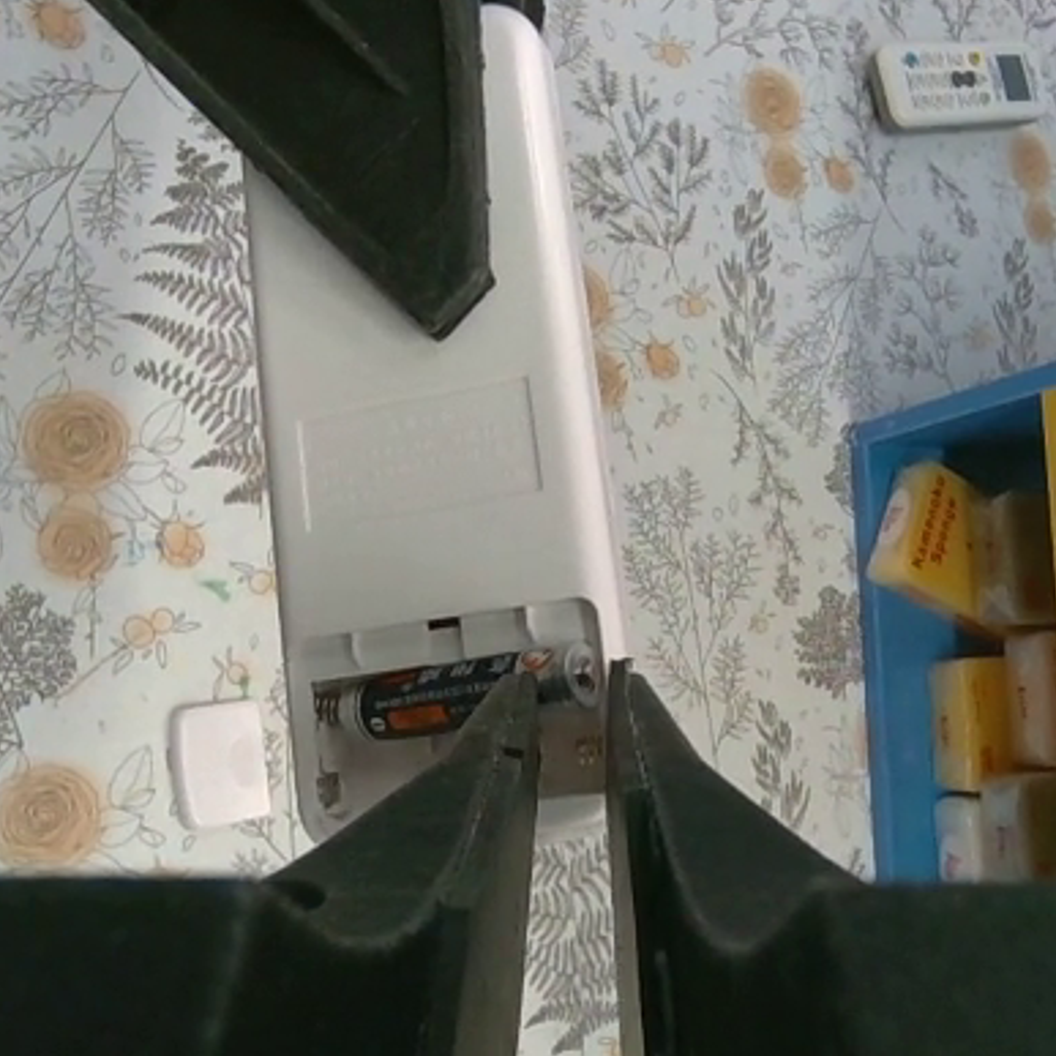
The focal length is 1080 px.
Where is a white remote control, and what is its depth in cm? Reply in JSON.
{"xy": [929, 85], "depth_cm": 62.7}
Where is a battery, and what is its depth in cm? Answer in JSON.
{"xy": [407, 705], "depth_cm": 16.3}
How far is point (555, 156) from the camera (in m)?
0.17
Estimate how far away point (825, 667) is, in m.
0.57
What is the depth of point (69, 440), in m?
0.42
